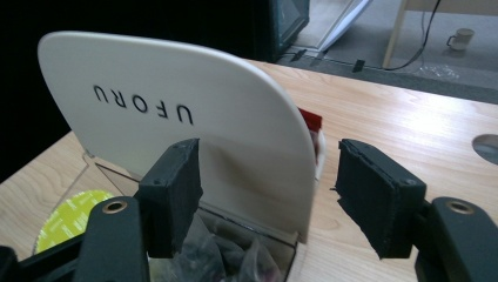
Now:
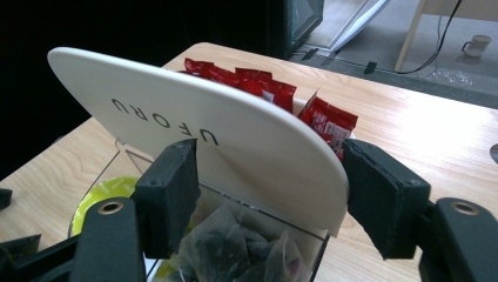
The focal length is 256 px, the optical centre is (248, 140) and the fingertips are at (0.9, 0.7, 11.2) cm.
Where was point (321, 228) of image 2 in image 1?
[292, 234]
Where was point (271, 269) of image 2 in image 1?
[244, 279]
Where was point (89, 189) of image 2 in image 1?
[56, 207]
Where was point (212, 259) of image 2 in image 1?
[185, 271]
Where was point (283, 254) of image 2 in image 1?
[255, 263]
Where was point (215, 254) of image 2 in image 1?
[189, 266]
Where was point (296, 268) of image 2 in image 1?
[271, 277]
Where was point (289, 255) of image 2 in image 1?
[264, 263]
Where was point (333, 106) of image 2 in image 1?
[304, 109]
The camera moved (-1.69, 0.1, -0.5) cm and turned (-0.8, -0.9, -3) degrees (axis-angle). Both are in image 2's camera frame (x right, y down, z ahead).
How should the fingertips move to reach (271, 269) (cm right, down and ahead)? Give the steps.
In image 1: (244, 279)
Lens distortion: small
With the camera's turn undone = (244, 279) rotated by (0.8, 0.9, 3) degrees = (241, 274)
Disparity in x = 241 − 271 = -30 px
Pixels from centre = 241 − 248 = -7 px
Depth = (focal length × move right − pixels from centre × move ahead) / disparity = (256 × (-1.69) − (-7) × (-0.5)) / (-30) = (-432.64 − 3.5) / (-30) = -436.14 / (-30) = 14.5 cm
Right of the camera = (x − centre x) × depth / focal length = (271 − 248) × 14.5 / 256 = 1.3 cm
Down from the camera = (y − centre y) × depth / focal length = (269 − 140) × 14.5 / 256 = 7.3 cm
From the fingertips = (right, down, depth) − fingertips = (1.3, 7.3, 14.5) − (0.9, 0.7, 11.2) = (0.4, 6.6, 3.3) cm
Would closing now pinch that exact spot? no
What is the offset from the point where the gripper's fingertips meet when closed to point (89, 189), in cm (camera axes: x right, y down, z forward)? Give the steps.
In image 1: (56, 207)
Lens distortion: small
With the camera's turn undone = (56, 207) rotated by (0.8, 0.9, 3) degrees = (60, 193)
Disparity in x = 60 − 89 = -29 px
Pixels from centre = 60 − 248 = -188 px
Depth = (focal length × move right − pixels from centre × move ahead) / disparity = (256 × (-1.69) − (-188) × (-0.5)) / (-29) = (-432.64 − 94) / (-29) = -526.64 / (-29) = 18.2 cm
Right of the camera = (x − centre x) × depth / focal length = (89 − 248) × 18.2 / 256 = -11.3 cm
Down from the camera = (y − centre y) × depth / focal length = (189 − 140) × 18.2 / 256 = 3.5 cm
From the fingertips = (right, down, depth) − fingertips = (-11.3, 3.5, 18.2) − (0.9, 0.7, 11.2) = (-12.2, 2.8, 7.0) cm
Would closing now pinch that exact spot? no
